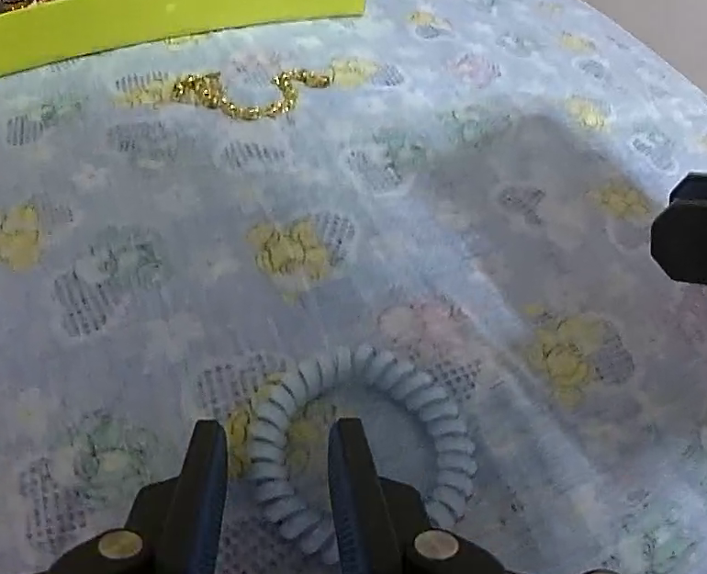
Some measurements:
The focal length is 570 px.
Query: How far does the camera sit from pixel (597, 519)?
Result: 5.0 inches
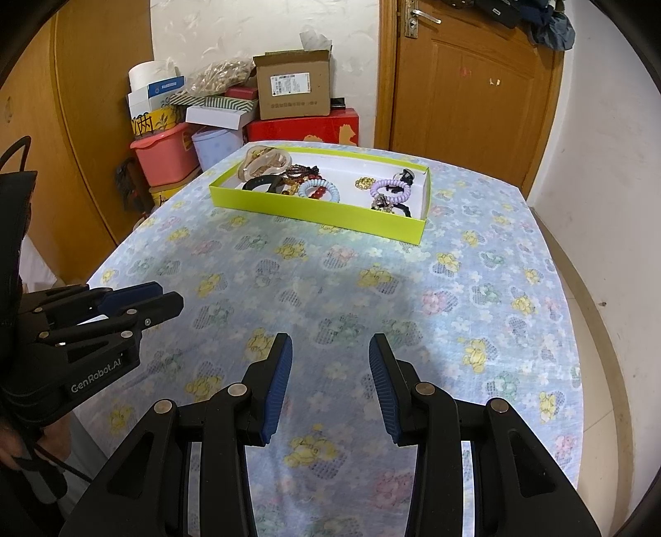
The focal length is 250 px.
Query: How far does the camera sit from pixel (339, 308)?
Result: 8.3 inches
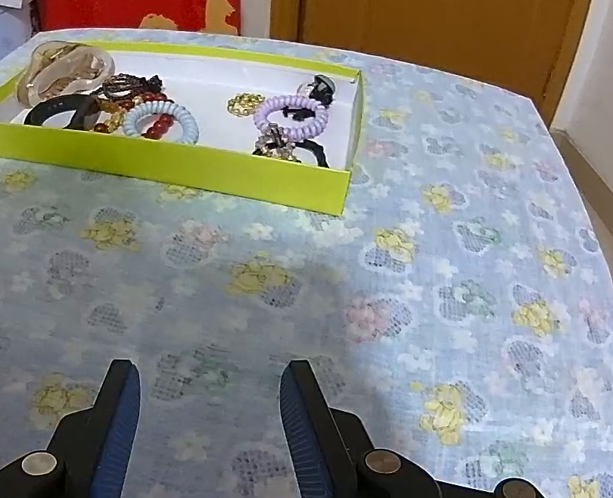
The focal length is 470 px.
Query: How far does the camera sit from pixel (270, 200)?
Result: 11.1 inches
